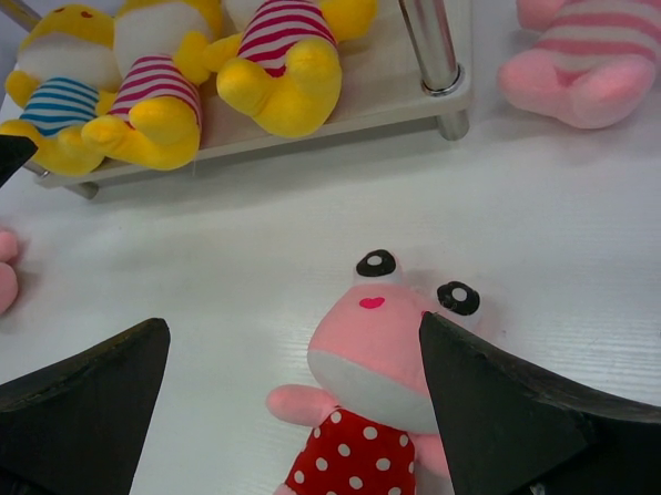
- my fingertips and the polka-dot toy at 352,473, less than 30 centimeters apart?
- Yes
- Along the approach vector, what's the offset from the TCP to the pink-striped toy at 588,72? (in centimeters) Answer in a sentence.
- Depth-wise, along the approach, the pink-striped toy at 588,72 lies in front of the fingers by 18.7 centimeters.
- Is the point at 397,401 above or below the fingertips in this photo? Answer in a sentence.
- In the photo, the point at 397,401 is below the fingertips.
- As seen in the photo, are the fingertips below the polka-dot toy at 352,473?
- No.
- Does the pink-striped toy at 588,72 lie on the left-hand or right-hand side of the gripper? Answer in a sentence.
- Relative to my fingers, the pink-striped toy at 588,72 is on my right.
